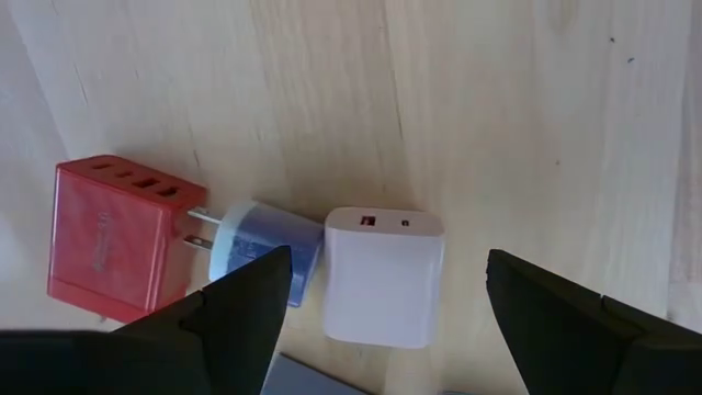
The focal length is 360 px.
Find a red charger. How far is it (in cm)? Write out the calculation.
Pixel: (108, 247)
Endpoints: (104, 316), (135, 163)
Span in the image = √((135 - 104)² + (316 - 163)²) = 156 px
Real span ≈ 6.1 cm
Distance from the camera = focal length · real span / span in the image = 360 · 6.1 / 156 = 14.1 cm
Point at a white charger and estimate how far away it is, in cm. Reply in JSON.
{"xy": [383, 275], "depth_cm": 12.1}
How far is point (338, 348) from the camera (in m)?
0.165
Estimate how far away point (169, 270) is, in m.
0.135
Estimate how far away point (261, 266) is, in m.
0.090
